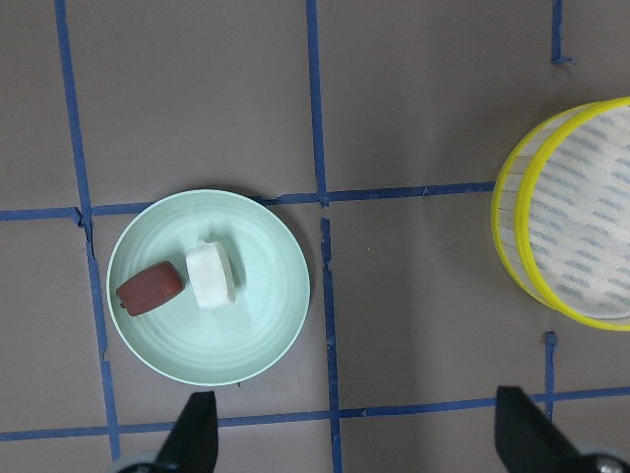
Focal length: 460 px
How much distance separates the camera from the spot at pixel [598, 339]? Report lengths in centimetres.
approximately 50.6 cm
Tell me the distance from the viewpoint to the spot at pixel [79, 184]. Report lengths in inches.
approximately 18.2 in
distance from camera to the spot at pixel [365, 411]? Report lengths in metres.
approximately 0.508 m
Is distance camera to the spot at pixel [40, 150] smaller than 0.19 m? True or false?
false
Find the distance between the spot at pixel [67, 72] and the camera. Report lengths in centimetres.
approximately 44.8 cm
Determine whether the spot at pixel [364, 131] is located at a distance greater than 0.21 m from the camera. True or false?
true
